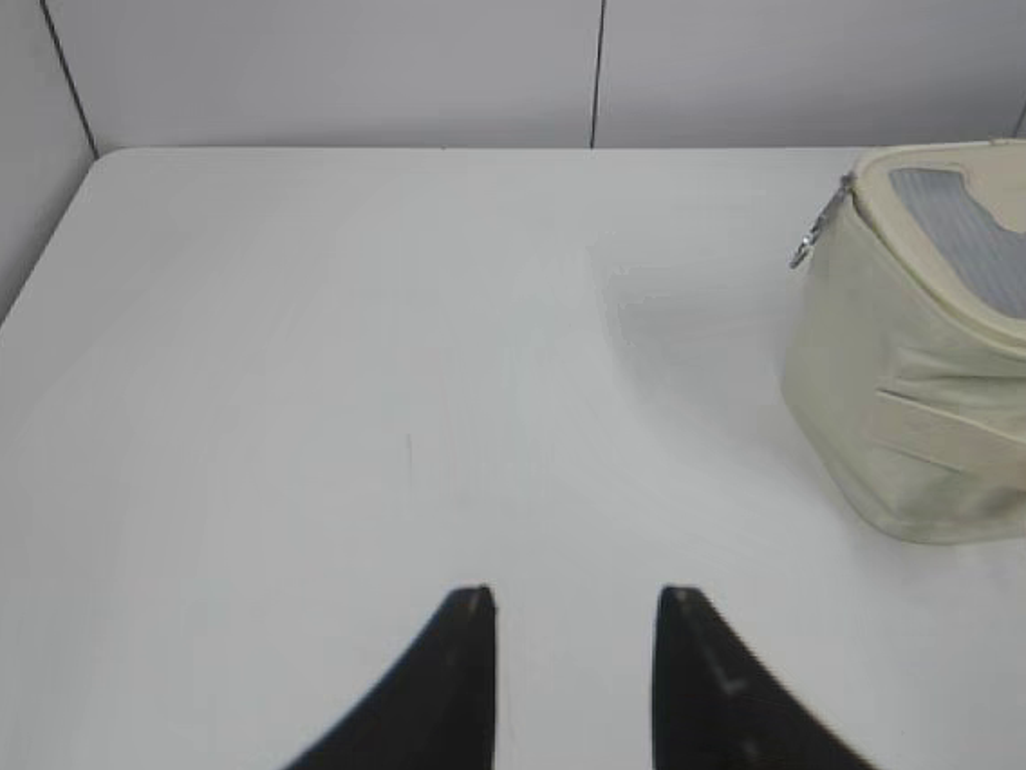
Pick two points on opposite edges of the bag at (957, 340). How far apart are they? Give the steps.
True size ~ 18.0 cm
Opposite edges: (957, 145), (957, 541)
Size in the image = 541 - 145 = 396 px
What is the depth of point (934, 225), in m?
0.362
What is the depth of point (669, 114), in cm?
67.5
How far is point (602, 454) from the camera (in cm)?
44.4
